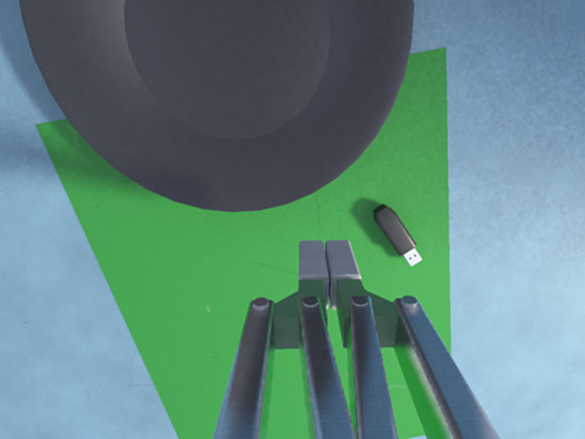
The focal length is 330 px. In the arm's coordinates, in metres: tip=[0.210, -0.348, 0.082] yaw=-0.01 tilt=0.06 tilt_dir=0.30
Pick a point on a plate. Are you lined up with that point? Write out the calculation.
Plate: at (224, 89)
Where the gripper would land: (311, 209)
Error right in the picture ≈ -0.047 m
Error up in the picture ≈ 0.071 m
Picture right, in the arm's axes = (cos(yaw), sin(yaw)) = (cos(-0.01), sin(-0.01)) = (1.000, -0.010)
Picture up, in the arm's axes = (-sin(yaw), cos(yaw)) = (0.010, 1.000)
Move = error right · picture right + error up · picture up = -0.047 · (1.000, -0.010) + 0.071 · (0.010, 1.000) = (-0.046, 0.071) m
New position = tip + move = (0.210, -0.348) + (-0.046, 0.071) = (0.164, -0.277) m
Length of the move = √((-0.046)² + 0.071²) = 0.085 m
Lined up (within 0.02 m)? 0.085 ≥ 0.02, so no
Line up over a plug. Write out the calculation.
Plug: at (396, 233)
Where the gripper would land: (311, 209)
Error right in the picture ≈ 0.051 m
Error up in the picture ≈ -0.012 m
Picture right, in the arm's axes = (cos(yaw), sin(yaw)) = (cos(-0.01), sin(-0.01)) = (1.000, -0.010)
Picture up, in the arm's axes = (-sin(yaw), cos(yaw)) = (0.010, 1.000)
Move = error right · picture right + error up · picture up = 0.051 · (1.000, -0.010) + (-0.012) · (0.010, 1.000) = (0.051, -0.013) m
New position = tip + move = (0.210, -0.348) + (0.051, -0.013) = (0.261, -0.361) m
Length of the move = √(0.051² + (-0.013)²) = 0.053 m
Lined up before moving (within 0.02 m)? 0.053 ≥ 0.02, so no
